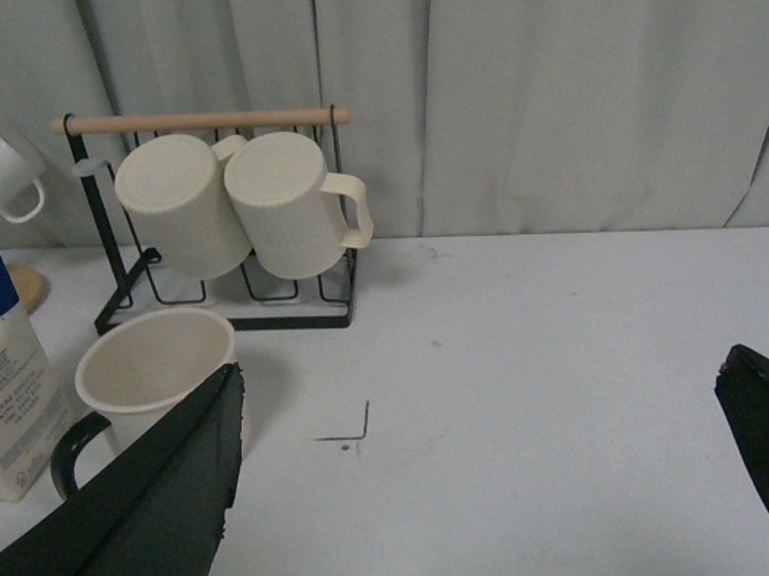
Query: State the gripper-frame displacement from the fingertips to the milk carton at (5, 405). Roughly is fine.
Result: 10 inches to the left, 8 inches down, 7 inches forward
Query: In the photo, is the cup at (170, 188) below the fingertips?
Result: No
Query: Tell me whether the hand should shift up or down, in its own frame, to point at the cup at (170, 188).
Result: Down
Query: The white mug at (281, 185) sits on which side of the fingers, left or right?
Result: Left
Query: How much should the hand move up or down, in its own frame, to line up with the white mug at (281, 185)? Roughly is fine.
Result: 4 inches down
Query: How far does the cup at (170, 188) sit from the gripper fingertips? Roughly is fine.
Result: 15 inches
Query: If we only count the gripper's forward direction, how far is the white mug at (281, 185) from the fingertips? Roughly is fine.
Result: 12 inches
